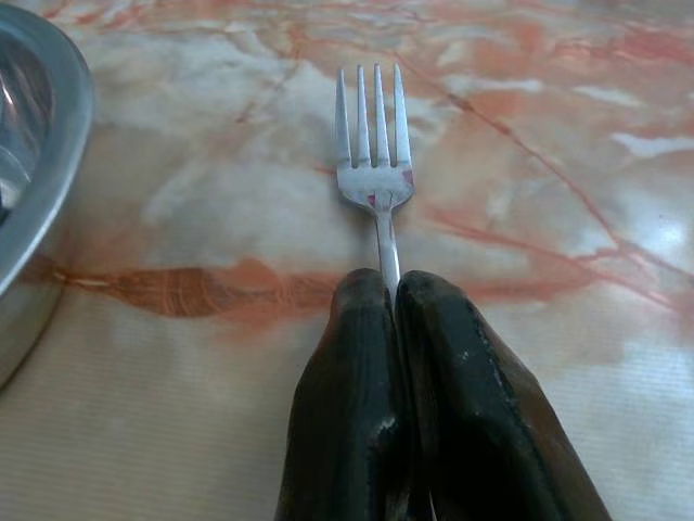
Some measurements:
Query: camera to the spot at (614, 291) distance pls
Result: About 0.117 m.
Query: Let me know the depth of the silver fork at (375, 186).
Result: About 0.135 m.
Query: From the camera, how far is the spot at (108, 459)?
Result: About 0.090 m.
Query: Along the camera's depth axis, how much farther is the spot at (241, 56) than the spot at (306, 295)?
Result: About 0.077 m.
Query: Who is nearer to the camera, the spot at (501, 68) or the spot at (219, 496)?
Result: The spot at (219, 496).
